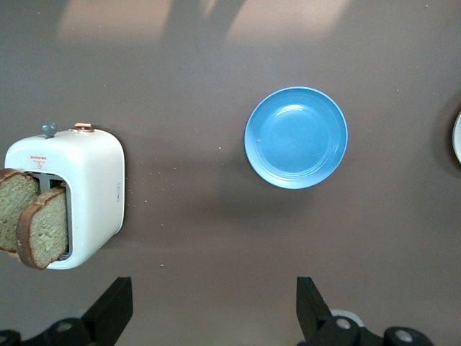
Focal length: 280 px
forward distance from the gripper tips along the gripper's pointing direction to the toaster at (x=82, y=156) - 0.28 m.
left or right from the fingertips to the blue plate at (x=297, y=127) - Right.
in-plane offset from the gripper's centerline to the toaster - 0.22 m to the left / 0.07 m up.
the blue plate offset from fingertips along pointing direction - 0.40 m.
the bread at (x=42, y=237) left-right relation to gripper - Left.
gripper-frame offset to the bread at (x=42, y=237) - 0.26 m to the left / 0.05 m down / 0.23 m forward.
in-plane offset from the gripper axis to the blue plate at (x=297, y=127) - 0.14 m to the right / 0.12 m up.
